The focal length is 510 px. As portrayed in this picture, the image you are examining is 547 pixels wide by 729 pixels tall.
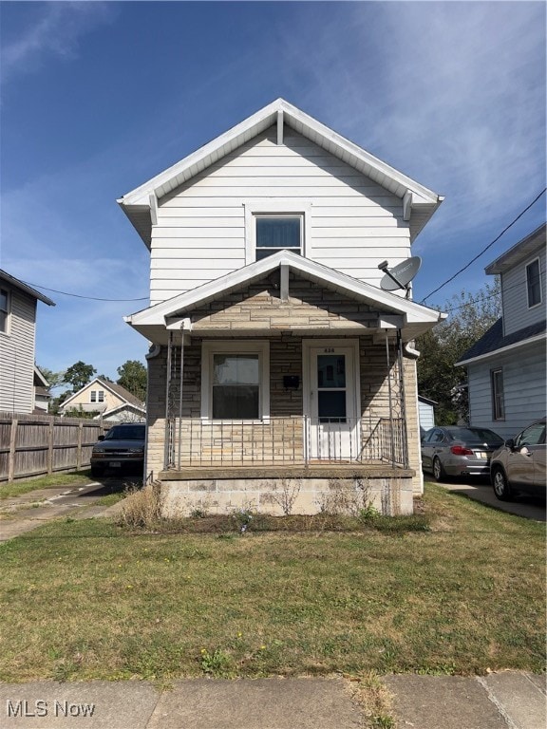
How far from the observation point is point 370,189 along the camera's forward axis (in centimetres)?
1036

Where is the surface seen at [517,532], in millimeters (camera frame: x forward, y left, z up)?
(7254, -3434, -2363)

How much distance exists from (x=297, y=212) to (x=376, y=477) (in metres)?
5.43

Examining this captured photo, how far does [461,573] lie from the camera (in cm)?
528

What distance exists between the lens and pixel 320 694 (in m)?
3.13

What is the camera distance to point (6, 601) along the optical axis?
462cm

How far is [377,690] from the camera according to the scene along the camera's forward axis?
316 cm

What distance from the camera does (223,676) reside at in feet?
10.9

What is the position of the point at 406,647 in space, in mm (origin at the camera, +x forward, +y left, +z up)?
(3658, -948, -2015)

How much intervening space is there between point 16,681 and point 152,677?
0.86m

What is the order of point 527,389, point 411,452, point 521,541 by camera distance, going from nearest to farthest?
point 521,541 < point 411,452 < point 527,389

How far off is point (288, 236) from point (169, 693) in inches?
340

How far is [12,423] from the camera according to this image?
14.4 metres

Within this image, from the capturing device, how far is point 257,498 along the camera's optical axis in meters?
8.08

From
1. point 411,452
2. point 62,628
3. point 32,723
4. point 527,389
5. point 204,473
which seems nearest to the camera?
point 32,723

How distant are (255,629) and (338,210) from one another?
27.2 feet

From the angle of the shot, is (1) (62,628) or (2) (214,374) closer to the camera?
(1) (62,628)

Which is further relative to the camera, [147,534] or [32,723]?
[147,534]

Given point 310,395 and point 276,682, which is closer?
point 276,682

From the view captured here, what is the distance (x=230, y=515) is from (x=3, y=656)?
4.49 meters

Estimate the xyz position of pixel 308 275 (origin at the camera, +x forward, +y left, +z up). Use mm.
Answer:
(8531, -575, 1472)

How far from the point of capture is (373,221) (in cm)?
1025

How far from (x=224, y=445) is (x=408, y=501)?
3.41m
